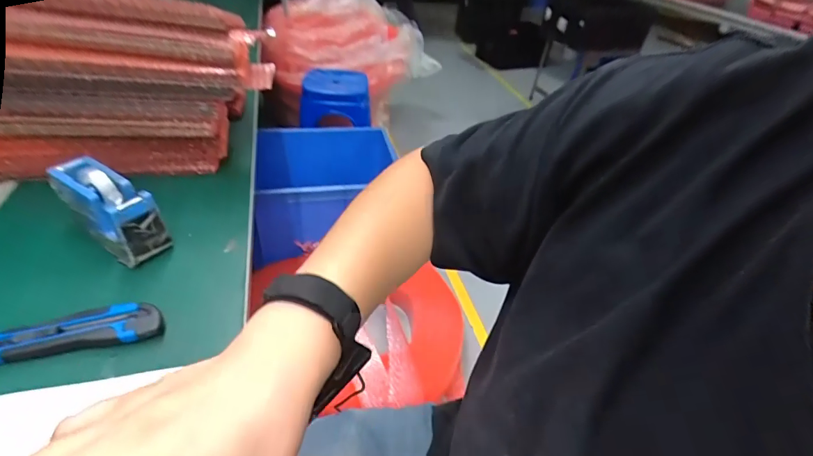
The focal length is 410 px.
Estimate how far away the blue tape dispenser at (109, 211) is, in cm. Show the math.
Endpoints: (73, 159), (156, 255)
Physical size ~ 14.5 cm
Size in pixels = sqrt((156 - 73)**2 + (255 - 159)**2) = 127 px
Distance = focal length * physical size / size in pixels = 410 * 14.5 / 127 = 46.8 cm
